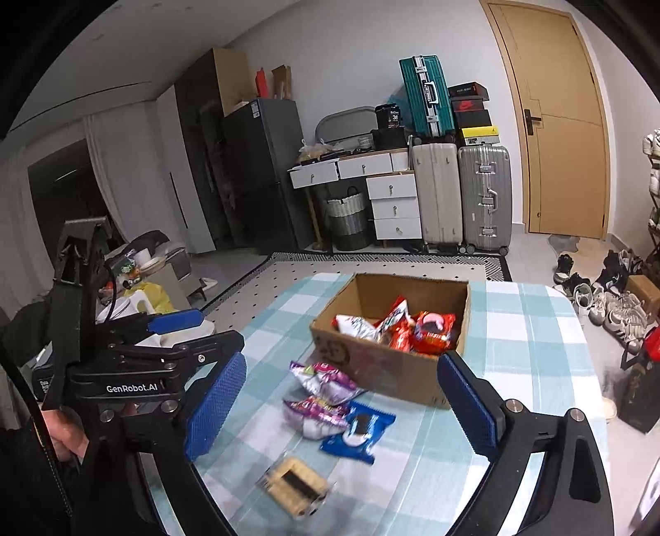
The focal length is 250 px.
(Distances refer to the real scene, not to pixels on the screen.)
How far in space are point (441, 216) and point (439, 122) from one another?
785 mm

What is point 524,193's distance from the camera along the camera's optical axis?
180.4 centimetres

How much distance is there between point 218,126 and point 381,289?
2.890m

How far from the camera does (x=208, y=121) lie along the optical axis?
87.12 inches

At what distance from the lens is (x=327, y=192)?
240.8 cm

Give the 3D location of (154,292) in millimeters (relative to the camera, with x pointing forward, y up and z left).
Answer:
(846, -34, 782)

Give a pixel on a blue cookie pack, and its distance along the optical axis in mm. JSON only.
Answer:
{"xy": [359, 431], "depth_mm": 291}

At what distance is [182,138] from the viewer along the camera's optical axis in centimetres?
249.8

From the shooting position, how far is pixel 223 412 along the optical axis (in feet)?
0.261

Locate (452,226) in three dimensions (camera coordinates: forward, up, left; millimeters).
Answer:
(1909, 474, -914)

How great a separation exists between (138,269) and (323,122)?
6.843ft

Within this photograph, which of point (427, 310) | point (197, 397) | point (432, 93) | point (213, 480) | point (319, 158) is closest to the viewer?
point (197, 397)

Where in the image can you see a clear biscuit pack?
(295, 487)

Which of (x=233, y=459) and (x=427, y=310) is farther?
(x=427, y=310)

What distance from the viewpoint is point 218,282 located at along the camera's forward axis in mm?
2399

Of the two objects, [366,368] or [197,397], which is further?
[366,368]

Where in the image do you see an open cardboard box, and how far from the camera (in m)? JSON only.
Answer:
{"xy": [384, 363], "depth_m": 0.330}

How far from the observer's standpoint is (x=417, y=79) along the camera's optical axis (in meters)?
1.412

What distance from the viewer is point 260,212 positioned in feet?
8.219

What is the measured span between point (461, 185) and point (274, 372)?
1.895 m
